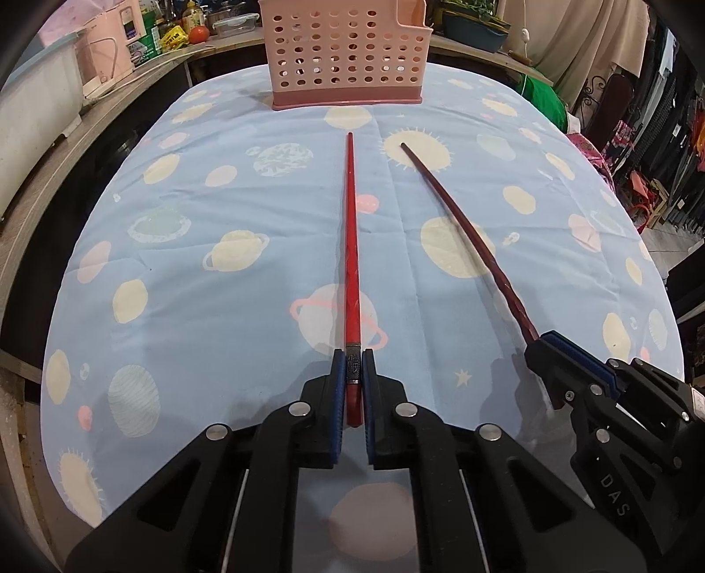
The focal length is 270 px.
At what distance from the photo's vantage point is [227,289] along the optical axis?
5.95 inches

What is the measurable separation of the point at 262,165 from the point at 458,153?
181 mm

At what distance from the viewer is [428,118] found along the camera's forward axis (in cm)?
25.3

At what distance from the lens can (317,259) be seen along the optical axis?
16.3cm

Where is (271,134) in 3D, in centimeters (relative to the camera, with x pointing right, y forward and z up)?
(-8.2, 23.1, 15.1)

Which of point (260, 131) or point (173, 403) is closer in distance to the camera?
point (173, 403)

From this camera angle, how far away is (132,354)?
4.98 inches

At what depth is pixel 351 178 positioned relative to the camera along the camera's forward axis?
0.635 feet

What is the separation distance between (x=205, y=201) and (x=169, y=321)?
0.100 metres

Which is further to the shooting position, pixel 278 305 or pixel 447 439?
pixel 278 305

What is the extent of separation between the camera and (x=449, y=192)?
0.197 m

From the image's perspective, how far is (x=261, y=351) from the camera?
13.5cm

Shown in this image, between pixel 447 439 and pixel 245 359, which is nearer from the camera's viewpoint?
pixel 447 439

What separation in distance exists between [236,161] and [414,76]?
22.8cm

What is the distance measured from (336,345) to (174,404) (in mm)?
100

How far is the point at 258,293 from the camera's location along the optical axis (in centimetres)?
15.1

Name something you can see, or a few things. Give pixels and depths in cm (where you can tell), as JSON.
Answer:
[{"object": "red stick", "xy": [351, 247], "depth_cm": 16.3}, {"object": "pink caddy", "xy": [348, 49]}, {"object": "cloth", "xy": [220, 212], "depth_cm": 18.0}]

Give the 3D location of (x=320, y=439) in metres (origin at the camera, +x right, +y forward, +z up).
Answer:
(-0.010, 0.070, -0.045)
